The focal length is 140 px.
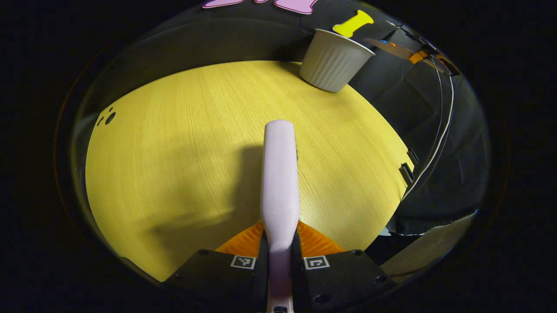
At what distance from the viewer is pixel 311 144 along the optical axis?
0.204m

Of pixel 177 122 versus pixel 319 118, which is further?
pixel 319 118

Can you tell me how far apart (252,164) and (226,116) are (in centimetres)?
9.4

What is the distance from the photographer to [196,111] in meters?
0.178

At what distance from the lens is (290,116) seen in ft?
0.718

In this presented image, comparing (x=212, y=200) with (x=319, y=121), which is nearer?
(x=212, y=200)

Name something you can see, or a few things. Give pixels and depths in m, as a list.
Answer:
- desk (174,152): 0.143 m
- bin (334,61): 0.203 m
- broom (280,174): 0.102 m

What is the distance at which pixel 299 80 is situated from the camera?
286 millimetres

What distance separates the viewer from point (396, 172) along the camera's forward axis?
0.240 metres

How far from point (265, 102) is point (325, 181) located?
0.173 meters

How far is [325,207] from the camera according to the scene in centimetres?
16.6

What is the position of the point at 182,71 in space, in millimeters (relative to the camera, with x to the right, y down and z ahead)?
(-238, -250, 215)

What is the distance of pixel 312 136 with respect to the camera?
212mm

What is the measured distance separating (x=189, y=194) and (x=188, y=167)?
1.44 inches

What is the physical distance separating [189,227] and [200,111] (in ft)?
0.602

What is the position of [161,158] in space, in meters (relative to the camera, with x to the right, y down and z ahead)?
(-0.151, -0.002, 0.134)

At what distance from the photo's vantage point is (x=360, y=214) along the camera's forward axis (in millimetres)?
173

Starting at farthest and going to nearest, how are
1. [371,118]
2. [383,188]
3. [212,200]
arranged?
[371,118]
[383,188]
[212,200]
